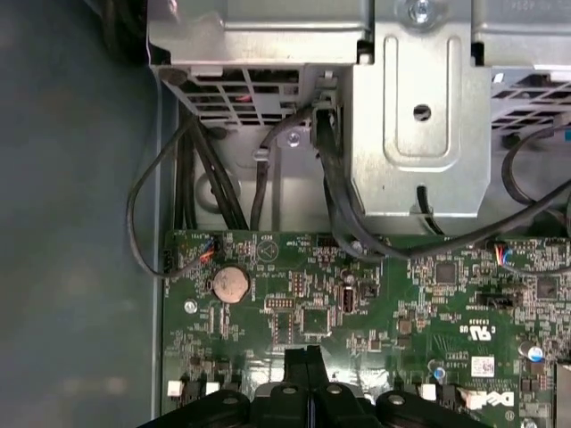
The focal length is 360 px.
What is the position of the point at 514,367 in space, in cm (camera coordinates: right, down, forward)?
(13.2, 8.6, 20.0)

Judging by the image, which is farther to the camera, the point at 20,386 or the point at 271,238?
the point at 271,238

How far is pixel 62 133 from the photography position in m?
0.12

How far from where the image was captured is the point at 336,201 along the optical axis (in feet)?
0.45

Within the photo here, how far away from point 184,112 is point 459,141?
5.58 inches

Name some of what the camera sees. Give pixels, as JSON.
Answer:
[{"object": "looping black cables", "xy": [186, 178]}]

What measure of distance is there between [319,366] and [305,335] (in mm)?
70

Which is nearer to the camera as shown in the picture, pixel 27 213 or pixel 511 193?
pixel 27 213

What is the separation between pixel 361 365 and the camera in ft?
0.66

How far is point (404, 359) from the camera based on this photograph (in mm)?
202

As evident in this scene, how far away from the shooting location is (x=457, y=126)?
12.1cm

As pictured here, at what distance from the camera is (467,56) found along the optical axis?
0.12m

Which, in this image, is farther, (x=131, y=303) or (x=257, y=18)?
(x=131, y=303)

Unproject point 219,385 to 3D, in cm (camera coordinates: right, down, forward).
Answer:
(-3.6, 9.4, 19.7)

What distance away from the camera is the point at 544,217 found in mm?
212

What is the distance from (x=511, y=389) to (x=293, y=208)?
0.16 metres

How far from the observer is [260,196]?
0.22 meters

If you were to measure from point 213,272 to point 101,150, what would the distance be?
0.09 metres
